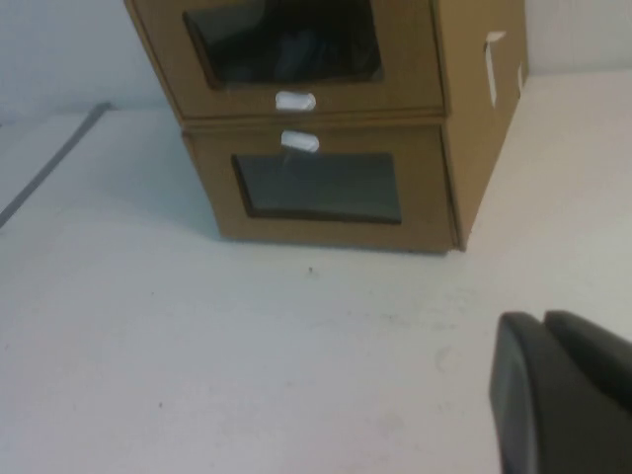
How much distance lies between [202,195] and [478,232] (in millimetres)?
372

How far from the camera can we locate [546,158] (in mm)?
644

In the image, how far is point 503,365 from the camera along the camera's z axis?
4.32 inches

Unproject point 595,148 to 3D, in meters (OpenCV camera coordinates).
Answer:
(0.302, -0.100, 0.632)

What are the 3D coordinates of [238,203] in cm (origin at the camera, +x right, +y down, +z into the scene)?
(-7.6, -4.3, 64.9)

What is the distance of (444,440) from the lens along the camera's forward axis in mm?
426

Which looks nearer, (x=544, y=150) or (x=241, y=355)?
(x=241, y=355)

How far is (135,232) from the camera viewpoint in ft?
2.498

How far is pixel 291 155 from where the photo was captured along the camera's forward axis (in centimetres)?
58.1

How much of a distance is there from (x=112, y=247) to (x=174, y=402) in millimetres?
292

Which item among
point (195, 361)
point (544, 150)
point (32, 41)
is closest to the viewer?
point (195, 361)

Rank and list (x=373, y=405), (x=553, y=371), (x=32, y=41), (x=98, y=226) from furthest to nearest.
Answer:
(x=32, y=41)
(x=98, y=226)
(x=373, y=405)
(x=553, y=371)

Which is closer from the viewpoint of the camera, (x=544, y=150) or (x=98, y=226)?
(x=544, y=150)

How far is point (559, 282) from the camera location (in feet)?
1.664

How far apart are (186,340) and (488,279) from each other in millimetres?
290

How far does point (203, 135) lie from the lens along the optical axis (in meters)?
0.602

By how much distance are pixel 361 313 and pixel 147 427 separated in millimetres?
210

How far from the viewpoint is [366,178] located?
0.566 metres

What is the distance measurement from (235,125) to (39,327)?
319 millimetres

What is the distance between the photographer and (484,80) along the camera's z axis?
1.854ft

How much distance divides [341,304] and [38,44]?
0.796m

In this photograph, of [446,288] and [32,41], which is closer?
[446,288]

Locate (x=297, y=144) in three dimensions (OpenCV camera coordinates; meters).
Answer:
(-0.010, -0.092, 0.554)
